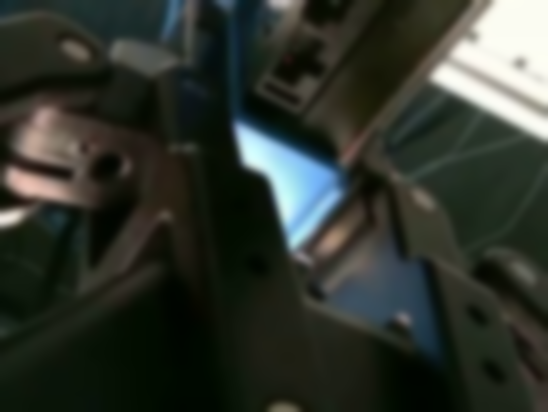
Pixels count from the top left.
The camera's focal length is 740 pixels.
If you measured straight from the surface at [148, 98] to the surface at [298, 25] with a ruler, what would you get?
3.4 centimetres
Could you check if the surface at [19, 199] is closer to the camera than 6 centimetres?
Nope
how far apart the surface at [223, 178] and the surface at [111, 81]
2.8 centimetres
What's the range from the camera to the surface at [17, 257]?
167.7 centimetres
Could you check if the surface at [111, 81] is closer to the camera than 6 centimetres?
Nope
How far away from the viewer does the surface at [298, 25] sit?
13.5 centimetres
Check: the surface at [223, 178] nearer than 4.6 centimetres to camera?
Nope
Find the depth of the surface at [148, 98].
11.7 centimetres
